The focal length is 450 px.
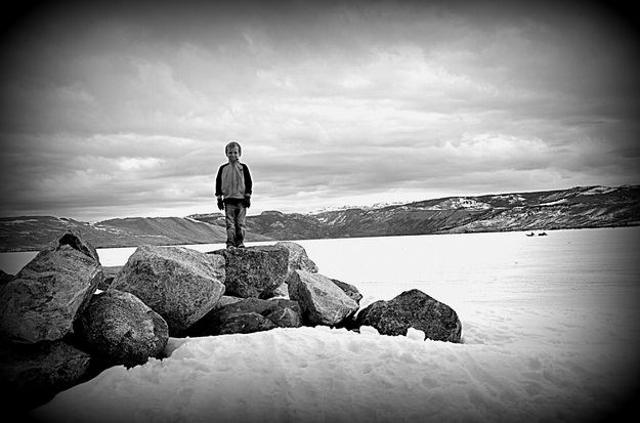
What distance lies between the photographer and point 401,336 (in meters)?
8.90

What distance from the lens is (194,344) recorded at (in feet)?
27.0

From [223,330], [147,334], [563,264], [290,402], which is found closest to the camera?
[290,402]

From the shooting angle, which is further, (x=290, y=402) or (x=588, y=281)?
(x=588, y=281)

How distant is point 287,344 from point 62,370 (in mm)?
3583

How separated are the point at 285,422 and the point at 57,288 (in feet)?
14.3

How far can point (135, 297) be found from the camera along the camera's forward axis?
27.7 feet

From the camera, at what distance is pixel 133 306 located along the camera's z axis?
8.12 meters

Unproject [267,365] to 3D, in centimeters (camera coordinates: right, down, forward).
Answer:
(-86, 252, 737)

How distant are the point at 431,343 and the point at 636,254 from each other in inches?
1071

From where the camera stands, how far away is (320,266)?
100.0 ft

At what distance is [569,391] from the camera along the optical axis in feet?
21.6

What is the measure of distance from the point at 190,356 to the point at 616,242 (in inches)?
1993

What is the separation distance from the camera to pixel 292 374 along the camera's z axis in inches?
276

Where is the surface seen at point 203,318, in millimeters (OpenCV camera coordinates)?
(-2571, 2346, 9898)

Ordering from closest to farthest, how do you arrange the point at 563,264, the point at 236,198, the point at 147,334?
the point at 147,334
the point at 236,198
the point at 563,264

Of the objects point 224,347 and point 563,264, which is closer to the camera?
point 224,347

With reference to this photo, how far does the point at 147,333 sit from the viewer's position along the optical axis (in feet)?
25.9

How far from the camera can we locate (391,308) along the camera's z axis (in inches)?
394

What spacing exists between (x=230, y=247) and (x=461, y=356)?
7.66 m

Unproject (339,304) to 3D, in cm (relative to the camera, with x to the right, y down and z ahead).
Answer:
(46, 222, 1070)

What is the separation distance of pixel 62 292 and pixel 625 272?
69.2ft
